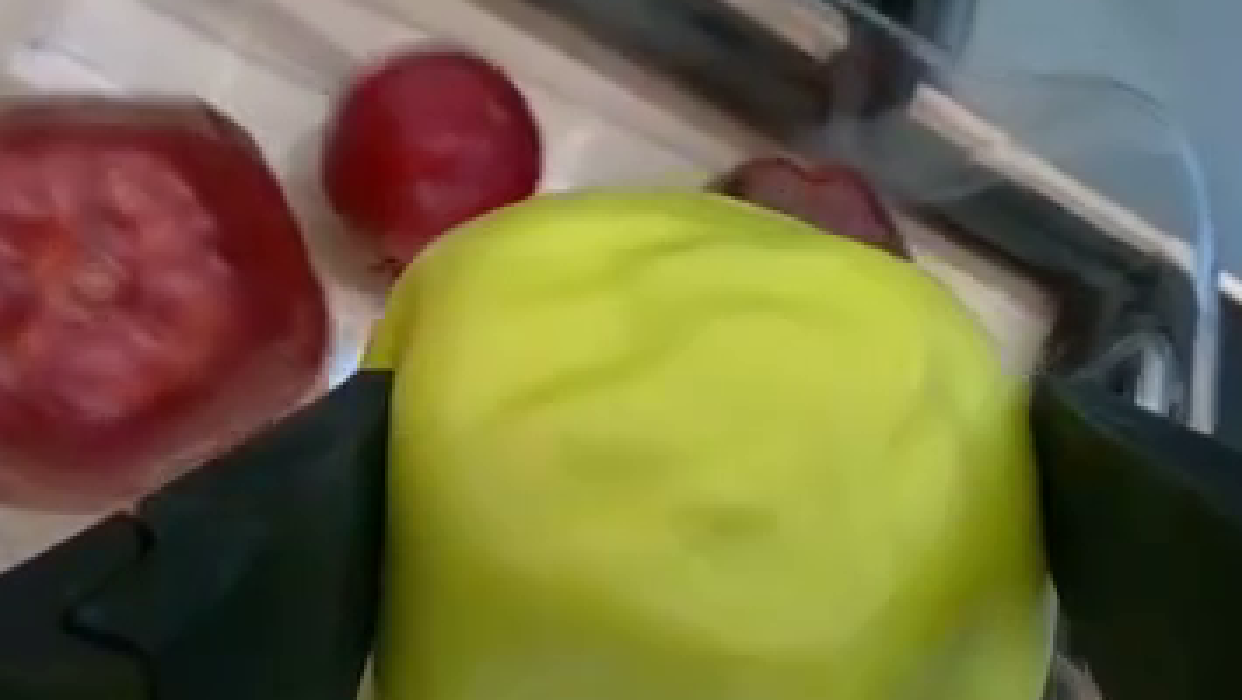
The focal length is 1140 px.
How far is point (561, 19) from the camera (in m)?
0.306
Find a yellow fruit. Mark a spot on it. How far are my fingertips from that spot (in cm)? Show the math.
Where the fingertips would meet: pixel (719, 419), depth ~ 10.9 cm
Yellow fruit: pixel (715, 656), depth ~ 8.1 cm
Forward = object depth - fingertip depth = 8.1 - 10.9 = -2.8 cm
Right of the fingertips ~ -0.3 cm
Down from the fingertips ~ 1.2 cm
Total distance = sqrt(forward**2 + right**2 + down**2) = sqrt((-2.8)**2 + (-0.3)**2 + 1.2**2) = 3.1 cm
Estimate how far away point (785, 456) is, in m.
0.083
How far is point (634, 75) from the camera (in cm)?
31.4
